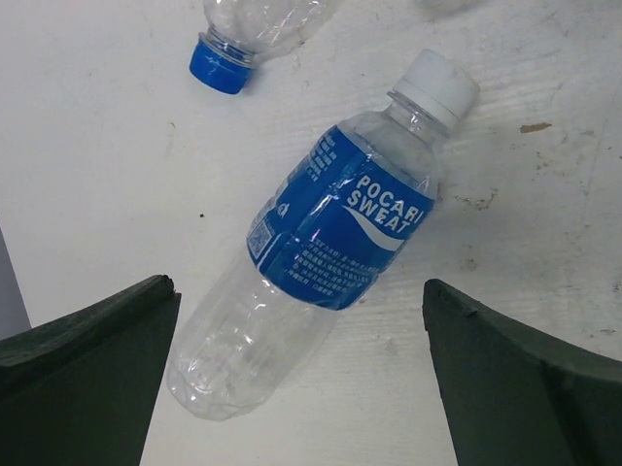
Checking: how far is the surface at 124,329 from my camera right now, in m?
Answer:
0.108
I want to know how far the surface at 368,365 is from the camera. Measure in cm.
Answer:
24.7
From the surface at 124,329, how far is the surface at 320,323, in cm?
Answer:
15.8
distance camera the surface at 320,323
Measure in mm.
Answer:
253
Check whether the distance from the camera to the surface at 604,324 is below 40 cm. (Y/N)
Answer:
Y
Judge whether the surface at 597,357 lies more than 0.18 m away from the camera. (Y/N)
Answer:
N
